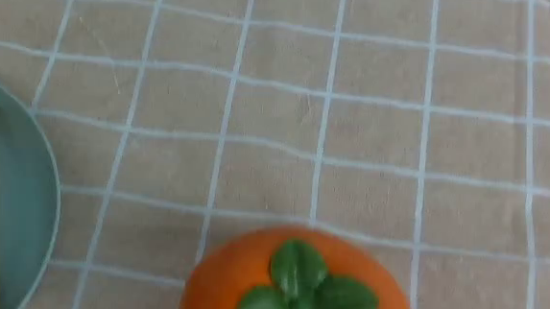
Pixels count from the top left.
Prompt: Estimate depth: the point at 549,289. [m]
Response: It's roughly 0.397 m from the lens.

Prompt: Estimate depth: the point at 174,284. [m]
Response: It's roughly 0.386 m from the lens.

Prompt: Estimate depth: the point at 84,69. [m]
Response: It's roughly 0.452 m from the lens.

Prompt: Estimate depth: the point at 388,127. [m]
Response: It's roughly 0.442 m from the lens.

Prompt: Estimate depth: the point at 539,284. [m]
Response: It's roughly 0.398 m from the lens.

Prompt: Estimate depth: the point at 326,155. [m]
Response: It's roughly 0.430 m from the lens.

